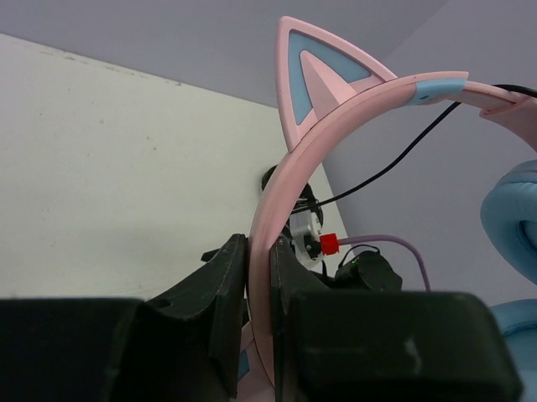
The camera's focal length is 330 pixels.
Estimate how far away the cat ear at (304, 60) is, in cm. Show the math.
Real size ≈ 4.0 cm
Endpoints: (279, 24), (337, 107)
Size in the image = sqrt((337 - 279)^2 + (107 - 24)^2) = 101 px
Depth = focal length * real size / size in the image = 330 * 4.0 / 101 = 13.1 cm
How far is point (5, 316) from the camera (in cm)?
3.4
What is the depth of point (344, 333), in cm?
3.2
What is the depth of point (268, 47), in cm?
78.0
